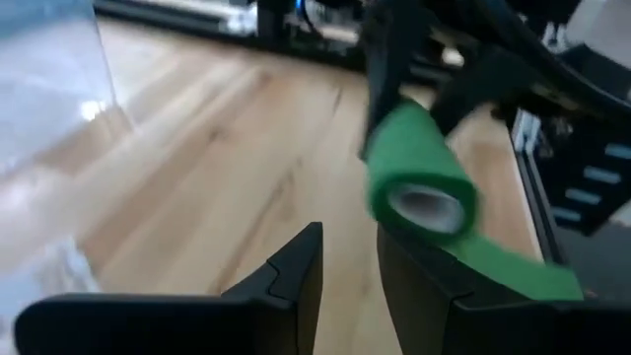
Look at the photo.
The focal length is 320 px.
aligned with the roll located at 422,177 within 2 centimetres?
No
